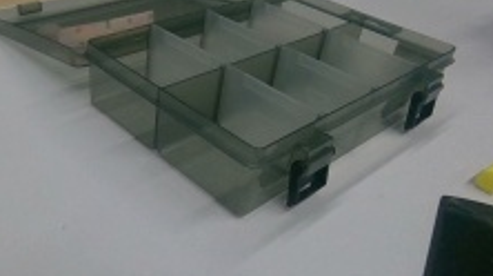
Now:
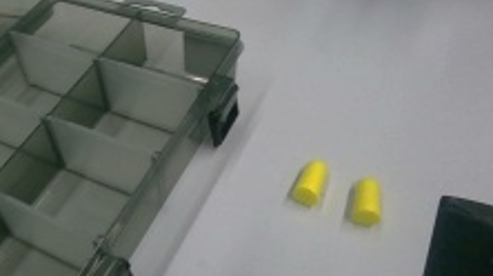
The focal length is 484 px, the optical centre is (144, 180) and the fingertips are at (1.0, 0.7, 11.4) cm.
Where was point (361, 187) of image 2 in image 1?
out of view
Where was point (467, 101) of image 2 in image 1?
out of view
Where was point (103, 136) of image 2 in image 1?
[329, 67]
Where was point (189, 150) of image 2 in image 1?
[380, 125]
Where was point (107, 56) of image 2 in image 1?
[335, 30]
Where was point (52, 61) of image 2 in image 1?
[284, 23]
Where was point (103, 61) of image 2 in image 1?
[332, 31]
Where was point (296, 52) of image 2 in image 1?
[488, 98]
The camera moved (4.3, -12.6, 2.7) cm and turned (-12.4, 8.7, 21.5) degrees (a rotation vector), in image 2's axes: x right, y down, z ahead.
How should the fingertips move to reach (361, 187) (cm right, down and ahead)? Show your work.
Same point in image 1: out of view, so can't triangulate
Depth by eye ≈ 23.9 cm
Right of the camera = (x - centre x) * depth / focal length = (361 - 144) * 23.9 / 484 = 10.7 cm
Down from the camera = (y - centre y) * depth / focal length = (187 - 180) * 23.9 / 484 = 0.3 cm
Offset = (right, down, depth) - fingertips = (10.7, 0.3, 23.9) - (1.0, 0.7, 11.4) = (9.7, -0.4, 12.5) cm
Between the fingers? no
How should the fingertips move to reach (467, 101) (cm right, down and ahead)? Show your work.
Same point in image 1: out of view, so can't triangulate
Depth by eye ≈ 27.9 cm
Right of the camera ≈ 18.8 cm
Down from the camera ≈ -4.6 cm
Offset = (right, down, depth) - fingertips = (18.8, -4.6, 27.9) - (1.0, 0.7, 11.4) = (17.8, -5.3, 16.5) cm
Between the fingers? no
